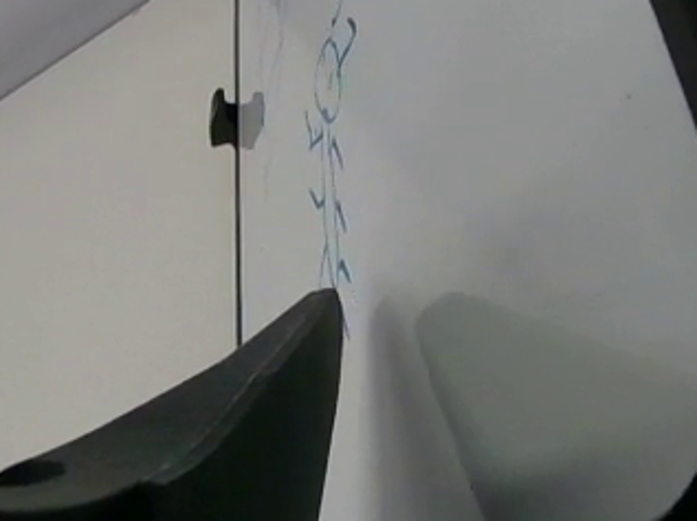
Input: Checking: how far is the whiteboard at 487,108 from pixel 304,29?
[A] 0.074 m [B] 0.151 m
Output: B
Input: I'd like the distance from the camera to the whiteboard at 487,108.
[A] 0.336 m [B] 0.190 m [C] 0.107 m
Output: C
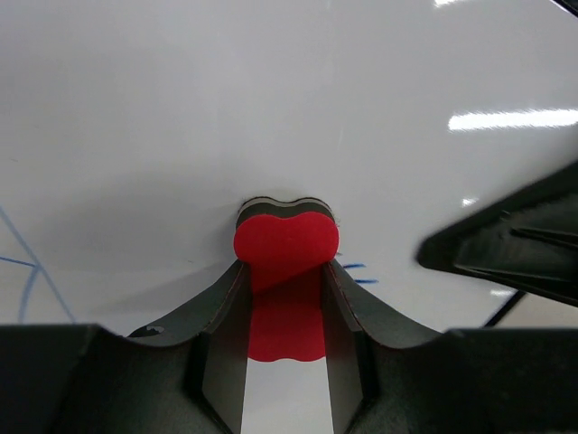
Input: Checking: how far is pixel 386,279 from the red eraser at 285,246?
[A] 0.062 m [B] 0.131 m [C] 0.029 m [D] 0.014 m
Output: A
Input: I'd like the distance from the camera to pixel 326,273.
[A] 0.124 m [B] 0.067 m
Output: A
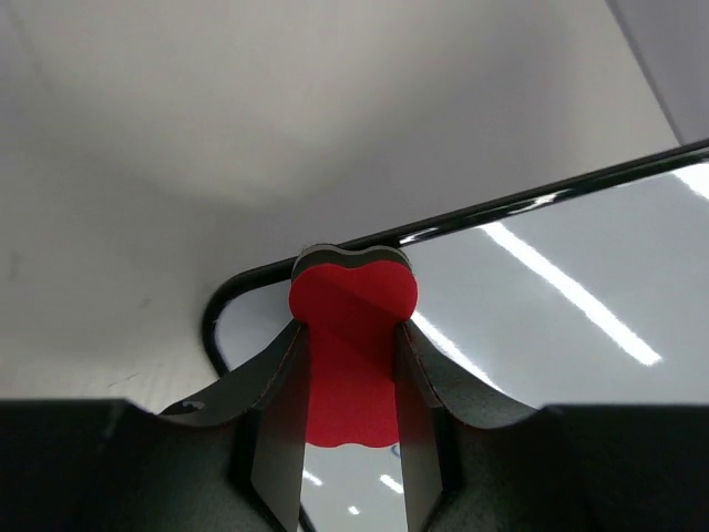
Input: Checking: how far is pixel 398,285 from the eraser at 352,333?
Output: 0.019 m
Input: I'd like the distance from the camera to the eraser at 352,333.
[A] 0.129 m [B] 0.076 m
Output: A
